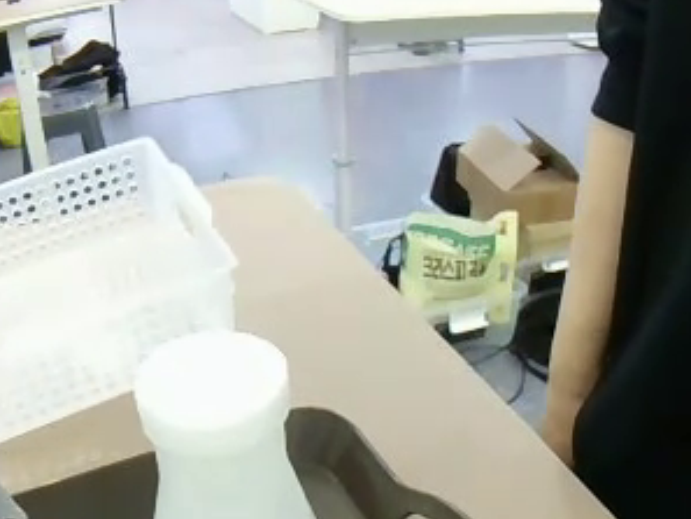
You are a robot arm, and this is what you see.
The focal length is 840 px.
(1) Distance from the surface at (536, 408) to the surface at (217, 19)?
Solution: I'd say 15.3 feet.
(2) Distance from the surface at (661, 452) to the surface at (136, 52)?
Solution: I'd say 16.8 feet.
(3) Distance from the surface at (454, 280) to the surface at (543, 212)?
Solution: I'd say 1.1 feet.
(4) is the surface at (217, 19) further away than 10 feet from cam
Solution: yes
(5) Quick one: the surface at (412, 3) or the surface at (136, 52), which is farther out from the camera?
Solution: The more distant is the surface at (136, 52).
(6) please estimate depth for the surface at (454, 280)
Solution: About 6.5 feet from the camera.
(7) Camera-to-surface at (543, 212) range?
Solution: It's roughly 7.0 feet from the lens.
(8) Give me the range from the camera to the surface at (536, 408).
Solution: About 6.2 feet from the camera.
